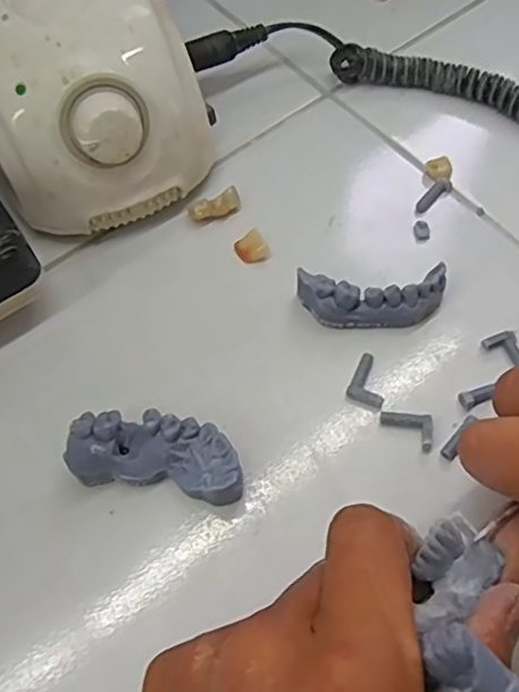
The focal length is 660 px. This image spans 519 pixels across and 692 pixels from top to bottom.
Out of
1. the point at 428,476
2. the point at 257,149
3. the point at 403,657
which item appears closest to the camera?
the point at 403,657

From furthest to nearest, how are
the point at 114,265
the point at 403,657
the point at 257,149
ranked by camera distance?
1. the point at 257,149
2. the point at 114,265
3. the point at 403,657

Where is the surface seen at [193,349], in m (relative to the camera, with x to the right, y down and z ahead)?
(-0.029, 0.001, 0.291)

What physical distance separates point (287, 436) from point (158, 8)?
7.99 inches

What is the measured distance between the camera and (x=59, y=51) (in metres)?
0.271

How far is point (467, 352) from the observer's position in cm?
28.7

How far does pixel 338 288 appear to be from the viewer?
0.925ft

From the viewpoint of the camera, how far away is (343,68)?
0.354 metres

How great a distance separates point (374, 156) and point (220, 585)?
221mm

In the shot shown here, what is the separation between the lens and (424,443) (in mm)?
266

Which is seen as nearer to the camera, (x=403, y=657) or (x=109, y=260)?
(x=403, y=657)

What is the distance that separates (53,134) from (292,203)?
0.383 ft

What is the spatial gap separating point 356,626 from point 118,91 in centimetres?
22.5

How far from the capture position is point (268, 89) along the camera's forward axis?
363 millimetres

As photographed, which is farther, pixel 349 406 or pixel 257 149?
pixel 257 149

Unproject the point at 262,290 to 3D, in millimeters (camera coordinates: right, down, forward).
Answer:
(2, -26, 305)

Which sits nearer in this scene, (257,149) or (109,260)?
(109,260)

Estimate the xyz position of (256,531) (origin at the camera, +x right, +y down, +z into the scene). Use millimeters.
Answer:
(-1, 71, 255)

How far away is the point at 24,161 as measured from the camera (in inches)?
11.13

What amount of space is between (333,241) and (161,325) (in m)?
0.092

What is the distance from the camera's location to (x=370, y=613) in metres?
0.176

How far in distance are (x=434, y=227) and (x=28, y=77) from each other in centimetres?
19.5

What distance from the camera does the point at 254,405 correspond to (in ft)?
0.917
